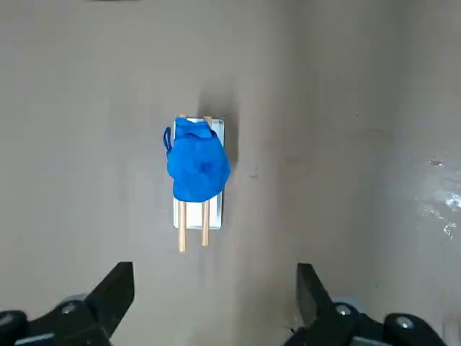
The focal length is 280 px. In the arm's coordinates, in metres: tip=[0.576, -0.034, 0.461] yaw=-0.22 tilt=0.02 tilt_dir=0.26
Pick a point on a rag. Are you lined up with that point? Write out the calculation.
Rag: pixel (198, 166)
Where the gripper would land: (227, 175)
Error right in the image ≈ -0.045 m
Error up in the image ≈ 0.033 m
Image right, in the arm's axes = (cos(yaw), sin(yaw)) = (cos(-0.22), sin(-0.22)) = (0.976, -0.218)
Image up, in the arm's axes = (-sin(yaw), cos(yaw)) = (0.218, 0.976)
Move = error right * image right + error up * image up = -0.045 * (0.976, -0.218) + 0.033 * (0.218, 0.976) = (-0.037, 0.042) m
New position = tip + move = (0.576, -0.034) + (-0.037, 0.042) = (0.539, 0.008) m
Distance to move = sqrt((-0.037)^2 + 0.042^2) = 0.056 m
Lined up (within 0.02 m)? 0.056 >= 0.02, so no
